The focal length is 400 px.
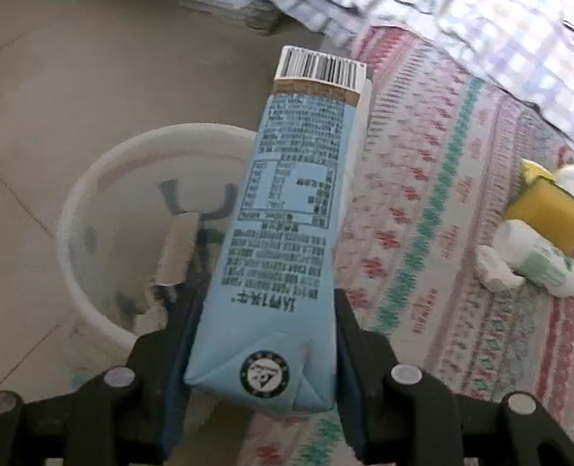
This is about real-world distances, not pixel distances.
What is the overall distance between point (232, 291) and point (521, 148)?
1.501 feet

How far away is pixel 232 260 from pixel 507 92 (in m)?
0.489

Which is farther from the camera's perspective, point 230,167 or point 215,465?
point 215,465

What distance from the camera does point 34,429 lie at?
6.1 centimetres

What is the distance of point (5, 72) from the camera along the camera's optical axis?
615 mm

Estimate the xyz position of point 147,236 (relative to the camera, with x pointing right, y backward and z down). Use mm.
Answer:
(-129, -355, 4)

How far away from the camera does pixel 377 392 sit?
0.076 m

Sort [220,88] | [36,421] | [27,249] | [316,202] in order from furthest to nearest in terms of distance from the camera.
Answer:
[220,88], [27,249], [316,202], [36,421]

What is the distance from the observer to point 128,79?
0.699 m

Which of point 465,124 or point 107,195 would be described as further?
point 465,124

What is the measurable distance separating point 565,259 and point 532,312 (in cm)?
5.5

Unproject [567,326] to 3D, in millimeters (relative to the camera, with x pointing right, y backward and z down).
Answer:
(265, -303, 93)

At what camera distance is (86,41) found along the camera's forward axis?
2.356 feet

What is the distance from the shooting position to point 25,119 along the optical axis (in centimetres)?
58.3

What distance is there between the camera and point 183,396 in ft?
0.273

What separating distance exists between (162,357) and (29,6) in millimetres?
1067

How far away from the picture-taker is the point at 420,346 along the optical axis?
0.815 feet
